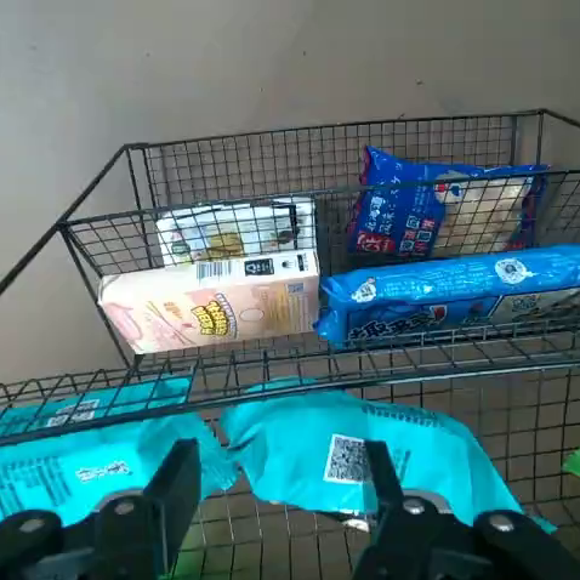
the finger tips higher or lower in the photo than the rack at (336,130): lower
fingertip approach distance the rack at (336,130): 14.3 inches
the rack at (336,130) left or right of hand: right
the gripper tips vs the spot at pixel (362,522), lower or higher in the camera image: higher
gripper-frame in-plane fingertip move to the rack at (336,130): right 1.4 inches, up 7.3 inches
